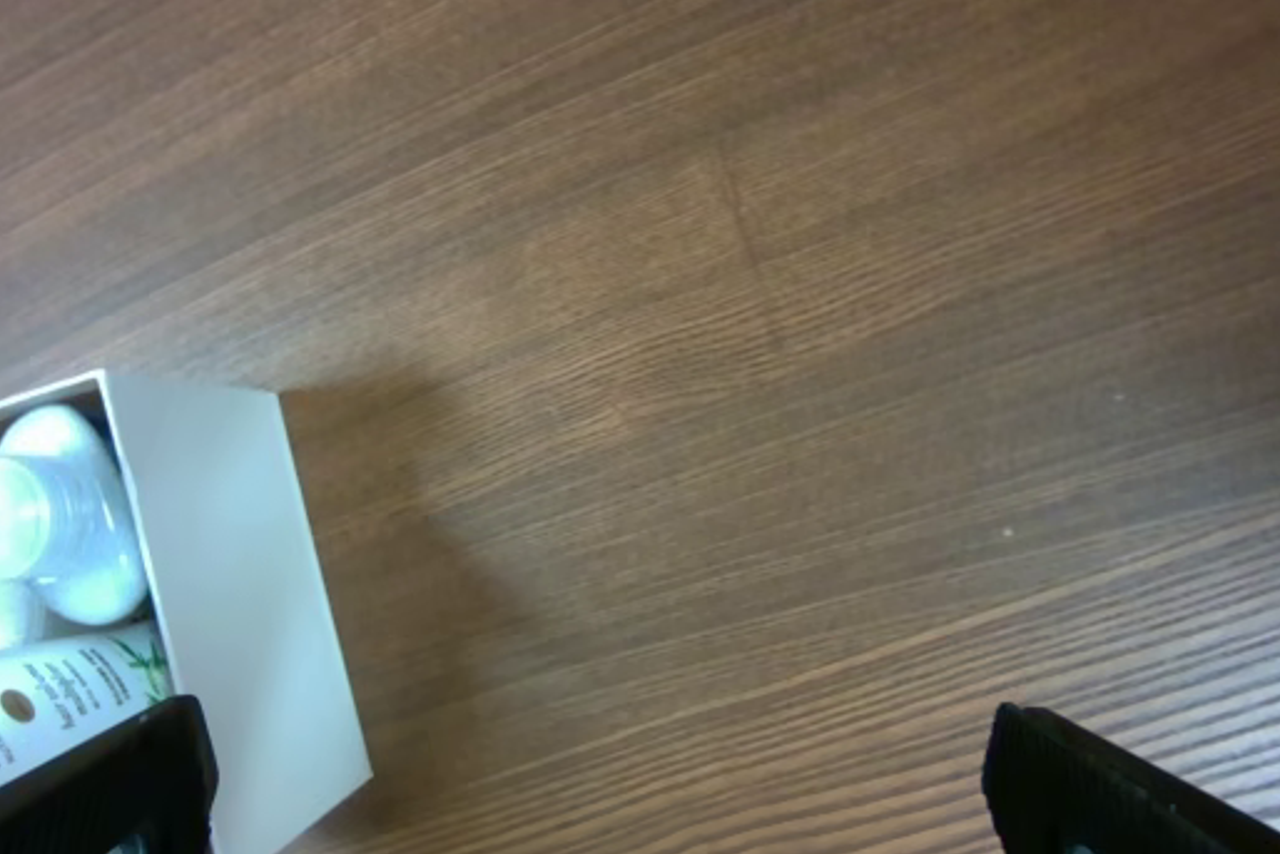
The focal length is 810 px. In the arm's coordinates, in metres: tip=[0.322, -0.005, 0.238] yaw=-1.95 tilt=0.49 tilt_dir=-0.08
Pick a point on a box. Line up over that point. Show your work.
Box: at (197, 434)
Spot straight below the gripper: (715, 548)
Offset right in the picture: about -0.199 m
Offset up in the picture: about 0.046 m
Picture right, in the arm's axes = (cos(yaw), sin(yaw)) = (cos(-1.95), sin(-1.95)) = (-0.370, -0.929)
Picture up, in the arm's axes = (-sin(yaw), cos(yaw)) = (0.929, -0.370)
Move = offset right * picture right + offset up * picture up = -0.199 * (-0.370, -0.929) + 0.046 * (0.929, -0.370) = (0.116, 0.168) m
New position = tip + move = (0.322, -0.005) + (0.116, 0.168) = (0.438, 0.163) m
Distance to move = sqrt(0.116^2 + 0.168^2) = 0.204 m
Lined up before moving (within 0.02 m)? 0.204 >= 0.02, so no
